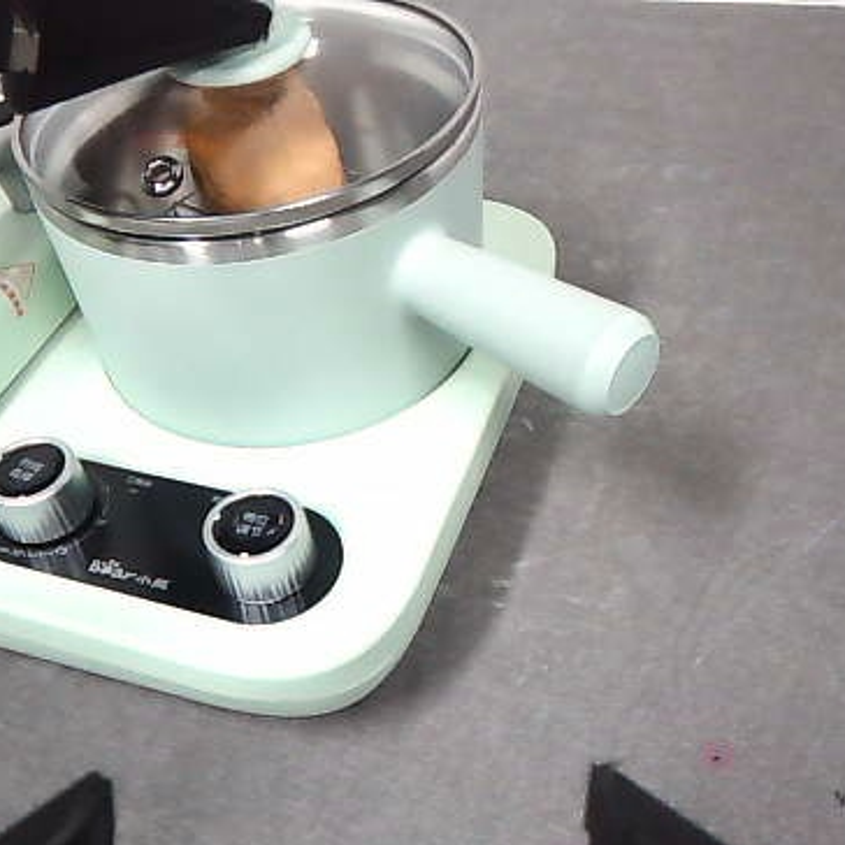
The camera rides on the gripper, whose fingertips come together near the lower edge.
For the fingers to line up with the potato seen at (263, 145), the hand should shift 27 millimetres to the left.
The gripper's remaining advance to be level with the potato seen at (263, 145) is 271 millimetres.
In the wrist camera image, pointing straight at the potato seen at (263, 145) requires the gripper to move up.
